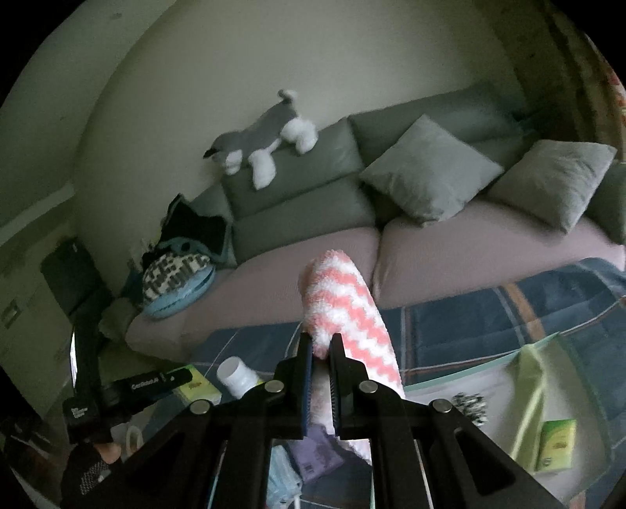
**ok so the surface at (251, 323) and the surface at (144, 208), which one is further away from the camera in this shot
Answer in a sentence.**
The surface at (144, 208) is deeper.

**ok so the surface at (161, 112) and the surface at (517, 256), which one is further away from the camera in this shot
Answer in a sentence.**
The surface at (161, 112) is deeper.

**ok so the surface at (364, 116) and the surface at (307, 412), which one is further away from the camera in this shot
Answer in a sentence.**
The surface at (364, 116) is deeper.

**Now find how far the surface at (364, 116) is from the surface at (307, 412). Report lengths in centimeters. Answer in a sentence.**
It comes to 122.4 cm.

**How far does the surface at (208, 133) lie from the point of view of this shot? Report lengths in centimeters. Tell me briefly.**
Approximately 125.5 cm.

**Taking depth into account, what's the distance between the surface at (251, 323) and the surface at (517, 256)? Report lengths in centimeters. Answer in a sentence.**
It's about 71.6 cm.

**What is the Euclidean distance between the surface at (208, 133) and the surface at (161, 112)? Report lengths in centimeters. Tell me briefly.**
Approximately 55.7 cm.

